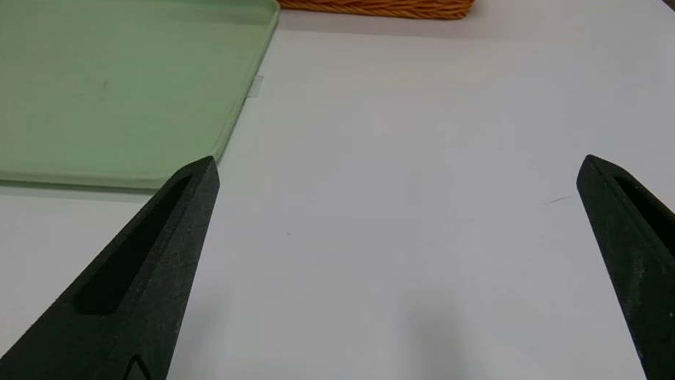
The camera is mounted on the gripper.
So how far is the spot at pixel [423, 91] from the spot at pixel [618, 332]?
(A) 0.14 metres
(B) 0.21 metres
B

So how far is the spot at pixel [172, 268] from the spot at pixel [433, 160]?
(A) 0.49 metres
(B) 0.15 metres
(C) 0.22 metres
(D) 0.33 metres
C

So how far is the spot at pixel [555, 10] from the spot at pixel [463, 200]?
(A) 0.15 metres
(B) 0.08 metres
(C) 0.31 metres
C

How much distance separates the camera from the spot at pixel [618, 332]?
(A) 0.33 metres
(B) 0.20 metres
B

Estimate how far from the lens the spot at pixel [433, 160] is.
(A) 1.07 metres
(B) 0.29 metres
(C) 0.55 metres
B

